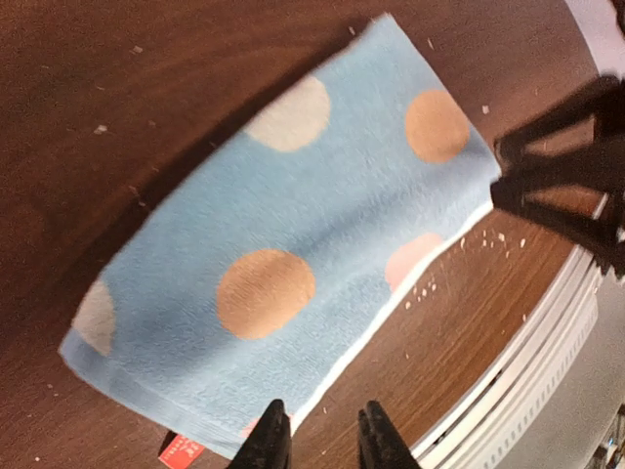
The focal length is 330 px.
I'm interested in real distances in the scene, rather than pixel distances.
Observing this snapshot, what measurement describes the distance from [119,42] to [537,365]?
1.401ft

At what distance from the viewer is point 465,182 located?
18.4cm

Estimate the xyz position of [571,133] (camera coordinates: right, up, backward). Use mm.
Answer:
(290, 128, -289)

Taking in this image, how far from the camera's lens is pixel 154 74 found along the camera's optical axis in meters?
0.140

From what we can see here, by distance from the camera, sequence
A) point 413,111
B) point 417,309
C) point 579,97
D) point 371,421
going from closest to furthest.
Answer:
point 371,421, point 579,97, point 413,111, point 417,309

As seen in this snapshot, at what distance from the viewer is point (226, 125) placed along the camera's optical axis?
156mm

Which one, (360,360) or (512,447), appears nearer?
(360,360)

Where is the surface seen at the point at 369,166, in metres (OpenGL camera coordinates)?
(0.026, 0.041, -0.168)

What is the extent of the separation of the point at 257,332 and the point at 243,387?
0.031 metres

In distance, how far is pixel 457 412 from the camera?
23.0cm

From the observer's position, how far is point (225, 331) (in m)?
0.141

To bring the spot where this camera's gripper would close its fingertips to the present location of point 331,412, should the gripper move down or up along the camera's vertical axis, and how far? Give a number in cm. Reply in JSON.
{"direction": "down", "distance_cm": 5.1}

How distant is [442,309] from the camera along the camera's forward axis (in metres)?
0.214

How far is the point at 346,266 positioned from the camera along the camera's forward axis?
0.164 metres

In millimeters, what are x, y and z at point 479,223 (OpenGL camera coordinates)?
(119, 16, -225)

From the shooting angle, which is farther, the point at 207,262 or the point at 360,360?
the point at 360,360

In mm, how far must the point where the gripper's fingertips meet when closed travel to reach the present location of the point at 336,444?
123

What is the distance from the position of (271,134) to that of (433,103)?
100 mm

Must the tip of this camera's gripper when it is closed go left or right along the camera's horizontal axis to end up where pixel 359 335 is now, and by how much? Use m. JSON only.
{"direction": "right", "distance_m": 0.020}

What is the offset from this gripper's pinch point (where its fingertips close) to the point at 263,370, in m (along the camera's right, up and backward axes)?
(-0.030, -0.010, -0.060)

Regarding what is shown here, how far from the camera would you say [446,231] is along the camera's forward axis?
7.27 inches

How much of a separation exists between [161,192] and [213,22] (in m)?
0.100

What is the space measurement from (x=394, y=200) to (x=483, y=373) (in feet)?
0.580

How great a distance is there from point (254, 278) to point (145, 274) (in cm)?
4.9

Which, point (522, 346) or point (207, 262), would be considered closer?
point (207, 262)

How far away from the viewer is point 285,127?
5.79 inches

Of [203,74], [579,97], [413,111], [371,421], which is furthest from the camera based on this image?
[413,111]
